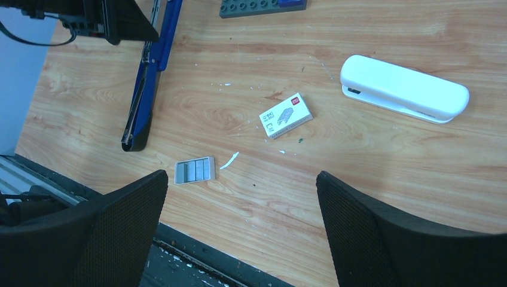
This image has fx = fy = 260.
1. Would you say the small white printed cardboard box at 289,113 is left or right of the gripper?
right
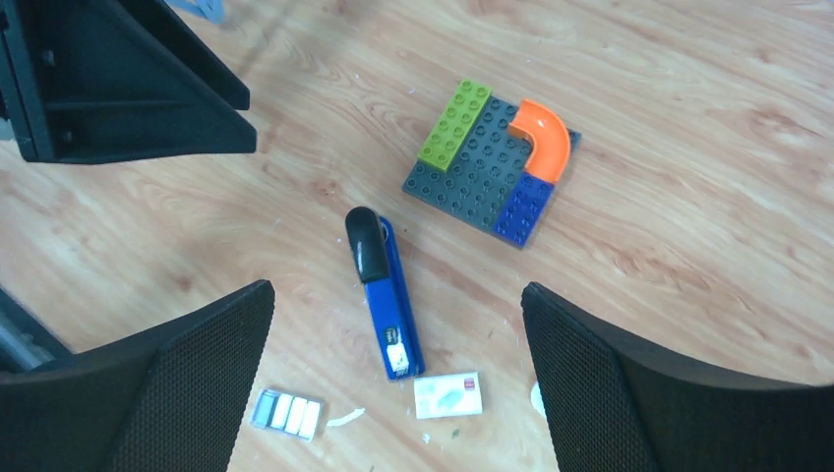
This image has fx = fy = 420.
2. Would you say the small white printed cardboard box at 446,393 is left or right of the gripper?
right
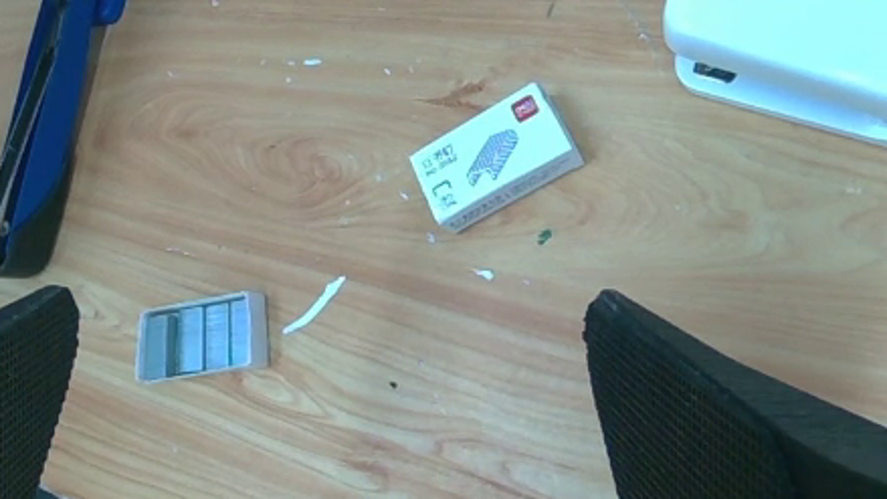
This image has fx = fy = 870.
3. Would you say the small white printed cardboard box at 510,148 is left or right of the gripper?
right
